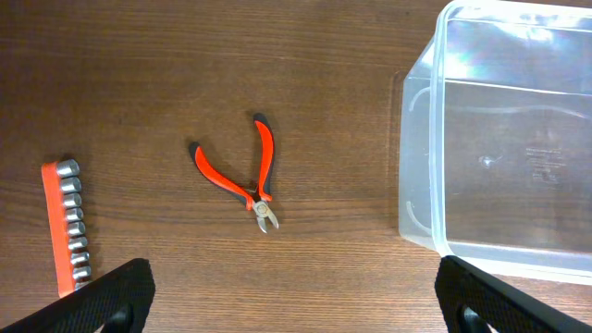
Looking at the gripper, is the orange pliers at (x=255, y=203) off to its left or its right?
left
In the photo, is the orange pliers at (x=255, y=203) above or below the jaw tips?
above
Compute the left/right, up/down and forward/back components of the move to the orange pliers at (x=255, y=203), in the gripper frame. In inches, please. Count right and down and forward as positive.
[-1.5, +3.0, +6.3]
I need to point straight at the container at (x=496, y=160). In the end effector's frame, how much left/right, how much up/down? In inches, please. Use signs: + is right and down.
[+7.7, +2.0]
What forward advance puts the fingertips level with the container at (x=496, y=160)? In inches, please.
7.7
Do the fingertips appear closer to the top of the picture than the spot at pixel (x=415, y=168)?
no
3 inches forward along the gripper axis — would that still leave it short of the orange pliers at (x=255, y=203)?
yes
